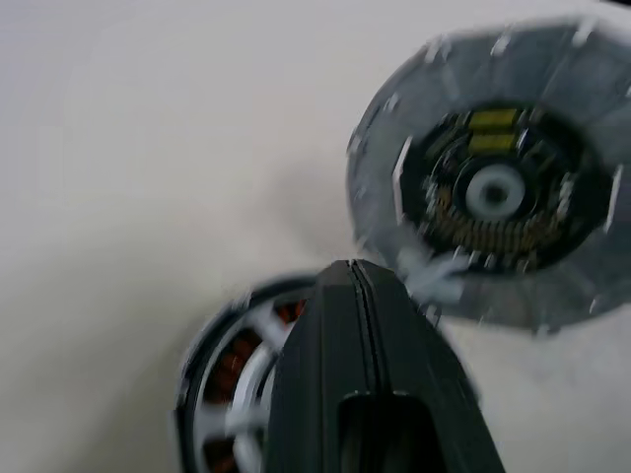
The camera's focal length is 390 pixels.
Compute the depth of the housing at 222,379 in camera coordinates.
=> 11.5 cm
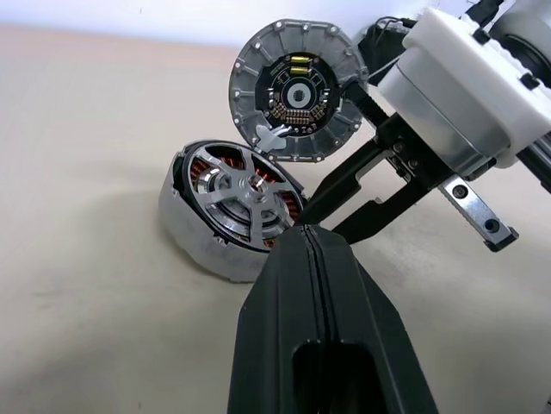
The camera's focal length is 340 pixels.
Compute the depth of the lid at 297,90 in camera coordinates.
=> 17.4 cm
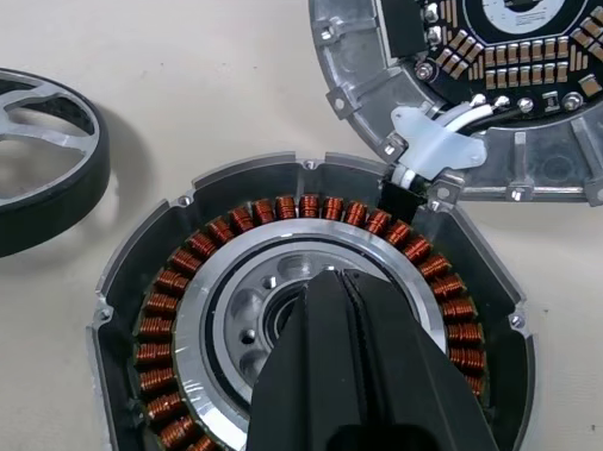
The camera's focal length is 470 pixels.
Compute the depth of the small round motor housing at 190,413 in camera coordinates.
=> 9.8 cm
